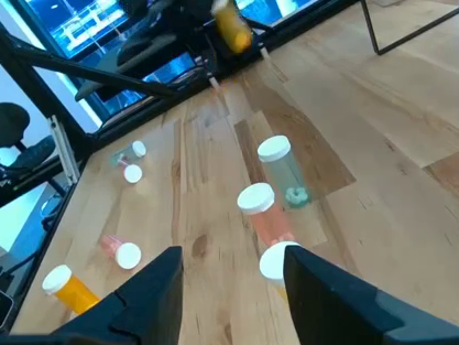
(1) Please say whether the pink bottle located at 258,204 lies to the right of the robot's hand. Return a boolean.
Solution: true
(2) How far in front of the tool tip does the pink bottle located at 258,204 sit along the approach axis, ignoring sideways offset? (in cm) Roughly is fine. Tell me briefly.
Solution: The pink bottle located at 258,204: 13 centimetres.
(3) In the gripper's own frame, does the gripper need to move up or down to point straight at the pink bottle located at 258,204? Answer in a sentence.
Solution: Go down.
